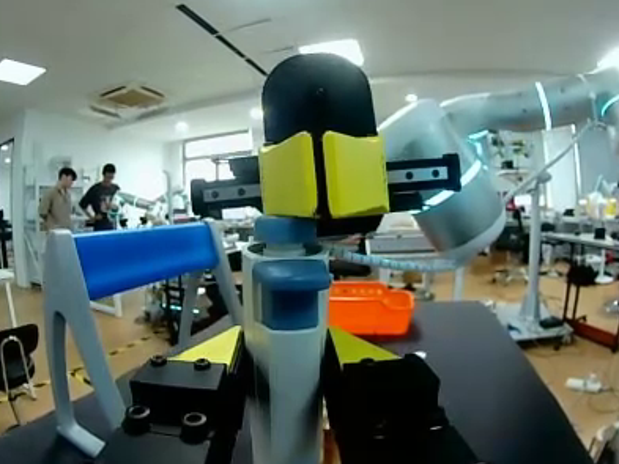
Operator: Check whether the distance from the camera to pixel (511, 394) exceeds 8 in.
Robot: yes
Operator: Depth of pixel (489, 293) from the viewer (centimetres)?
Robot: Approximately 334.6 cm.
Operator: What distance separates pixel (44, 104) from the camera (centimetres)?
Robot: The camera is 330.1 cm from pixel (44, 104).
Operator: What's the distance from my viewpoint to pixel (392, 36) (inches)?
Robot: Roughly 110.6 in.
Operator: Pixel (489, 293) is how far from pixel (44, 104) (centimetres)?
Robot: Around 617.1 cm.
